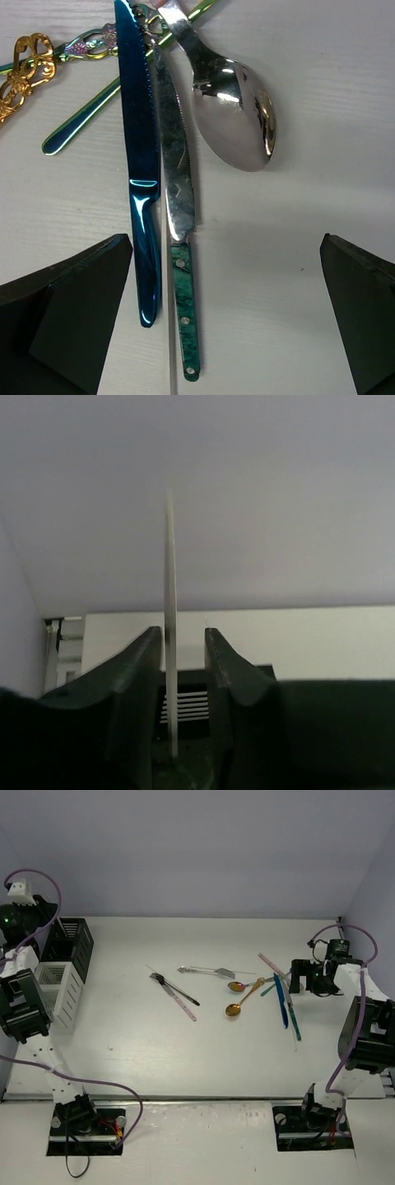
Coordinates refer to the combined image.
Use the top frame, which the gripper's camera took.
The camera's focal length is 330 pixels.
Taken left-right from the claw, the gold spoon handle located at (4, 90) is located 5.3 in left.
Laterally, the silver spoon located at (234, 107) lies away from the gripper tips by 0.2 in right.
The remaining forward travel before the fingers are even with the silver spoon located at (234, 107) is 2.2 in.
